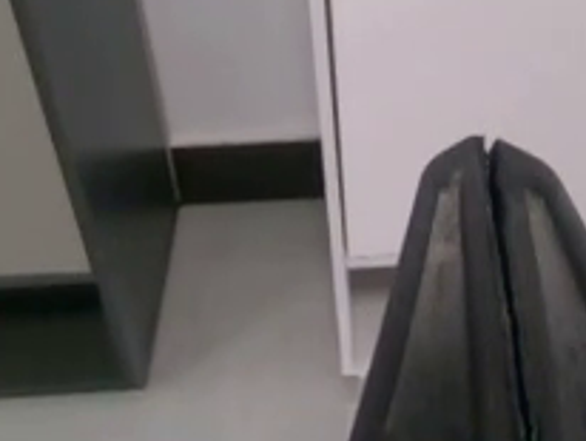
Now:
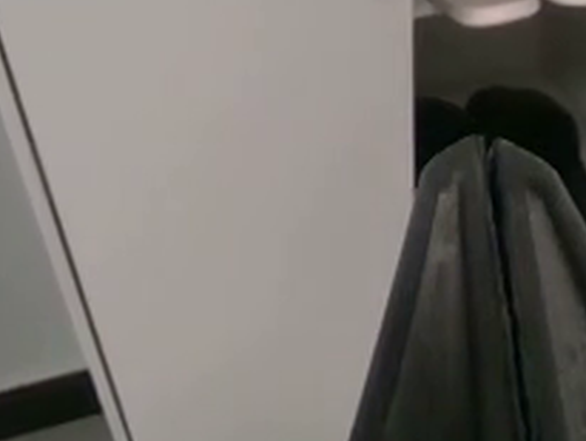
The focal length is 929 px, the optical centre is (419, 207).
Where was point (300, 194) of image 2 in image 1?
out of view
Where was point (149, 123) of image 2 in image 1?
out of view
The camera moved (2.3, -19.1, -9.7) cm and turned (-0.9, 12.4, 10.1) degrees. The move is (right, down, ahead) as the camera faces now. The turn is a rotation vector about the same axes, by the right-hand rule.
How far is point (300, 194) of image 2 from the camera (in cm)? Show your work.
In image 1: out of view, so can't triangulate
Depth by eye ≈ 56.1 cm
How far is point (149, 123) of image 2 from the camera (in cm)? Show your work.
In image 1: out of view, so can't triangulate
Depth by eye ≈ 49.5 cm
